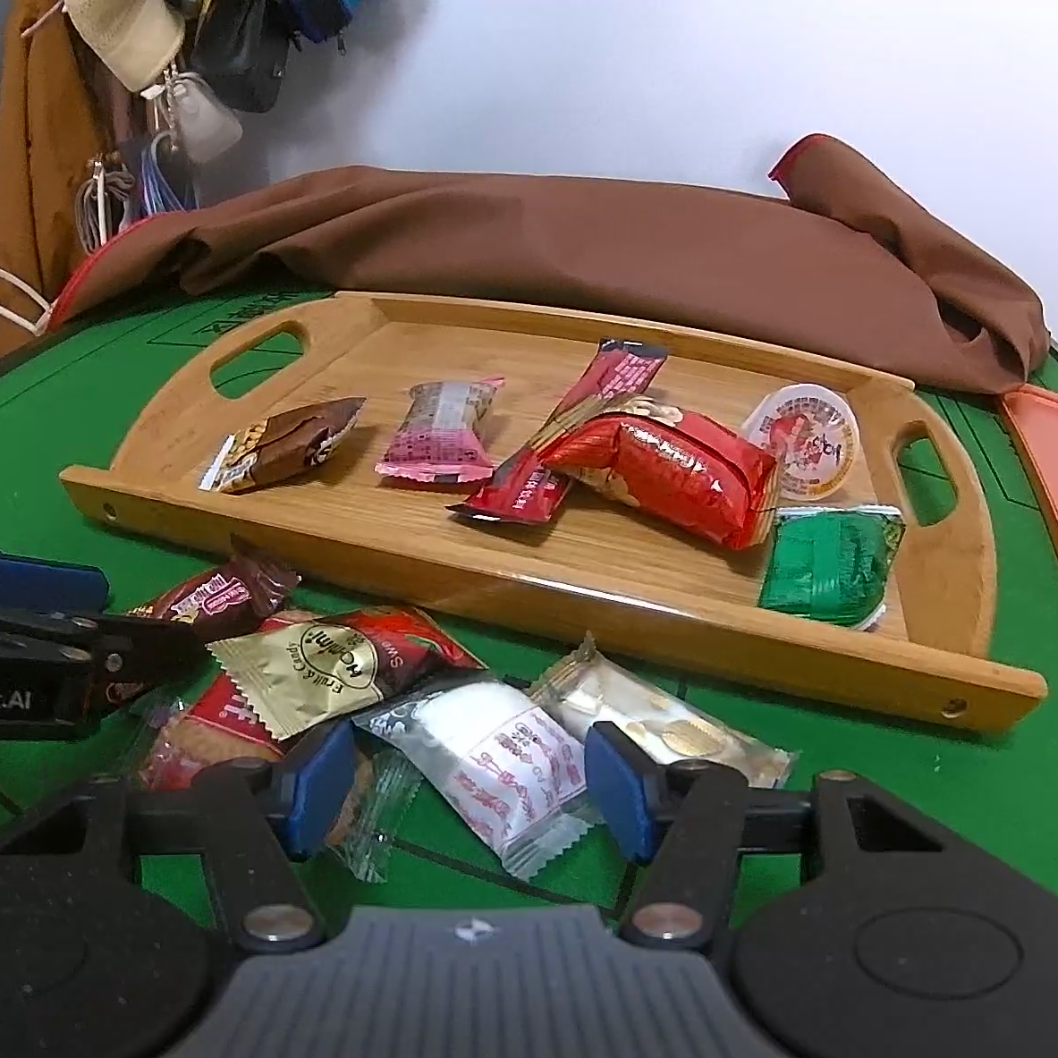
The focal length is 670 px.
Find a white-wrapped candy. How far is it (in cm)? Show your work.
Location: (495, 757)
Edge pixels: (447, 799), (537, 707)
Size in pixels = √((537 − 447)² + (799 − 707)²) = 129 px
Physical size ≈ 3.2 cm
Distance = focal length × physical size ÷ size in pixels = 670 × 3.2 ÷ 129 = 16.6 cm
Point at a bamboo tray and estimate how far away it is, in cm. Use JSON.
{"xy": [888, 668], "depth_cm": 16.2}
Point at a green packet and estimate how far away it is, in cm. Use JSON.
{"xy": [829, 567], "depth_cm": 18.5}
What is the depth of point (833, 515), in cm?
20.3
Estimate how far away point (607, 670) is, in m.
0.181
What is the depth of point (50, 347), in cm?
48.4
